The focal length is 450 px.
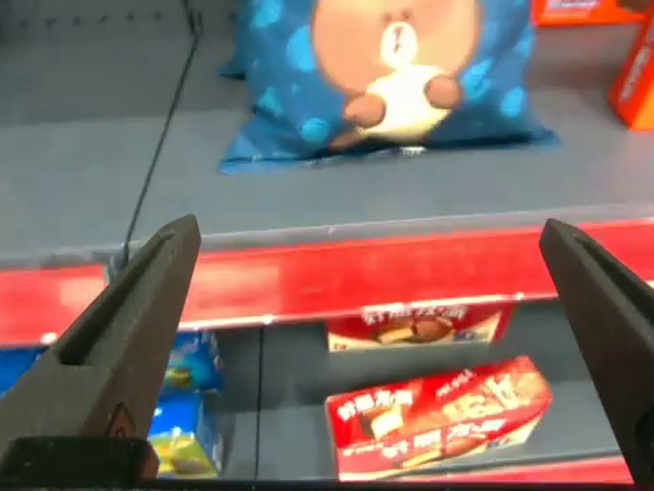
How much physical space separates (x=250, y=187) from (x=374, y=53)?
0.335 feet

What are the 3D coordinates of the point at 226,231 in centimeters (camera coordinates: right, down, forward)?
(-5.3, -0.8, 23.9)

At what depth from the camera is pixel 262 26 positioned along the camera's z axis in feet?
0.759

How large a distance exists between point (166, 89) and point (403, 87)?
216mm

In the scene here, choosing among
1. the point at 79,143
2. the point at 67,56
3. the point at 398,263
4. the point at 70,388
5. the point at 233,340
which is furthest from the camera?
the point at 233,340

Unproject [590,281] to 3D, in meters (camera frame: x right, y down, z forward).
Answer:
(0.059, 0.008, 0.097)

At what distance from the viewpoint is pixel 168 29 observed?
44.7cm

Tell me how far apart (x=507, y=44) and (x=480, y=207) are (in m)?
0.087

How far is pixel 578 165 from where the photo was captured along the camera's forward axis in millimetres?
264

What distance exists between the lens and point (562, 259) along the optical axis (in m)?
0.110

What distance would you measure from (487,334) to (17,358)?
23.28 inches

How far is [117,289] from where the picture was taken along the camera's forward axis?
3.63 inches

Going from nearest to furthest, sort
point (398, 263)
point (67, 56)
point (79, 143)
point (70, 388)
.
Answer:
1. point (70, 388)
2. point (398, 263)
3. point (79, 143)
4. point (67, 56)

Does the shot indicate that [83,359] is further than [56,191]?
No

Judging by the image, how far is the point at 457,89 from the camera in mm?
234

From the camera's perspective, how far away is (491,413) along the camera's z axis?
46.4 centimetres

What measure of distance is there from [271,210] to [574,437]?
52.5cm

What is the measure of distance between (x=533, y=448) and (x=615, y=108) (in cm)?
42.2

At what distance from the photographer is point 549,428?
555mm

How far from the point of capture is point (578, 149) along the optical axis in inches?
10.82

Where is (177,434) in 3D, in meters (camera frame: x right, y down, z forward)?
(-0.151, 0.191, 0.455)

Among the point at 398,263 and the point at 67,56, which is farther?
the point at 67,56
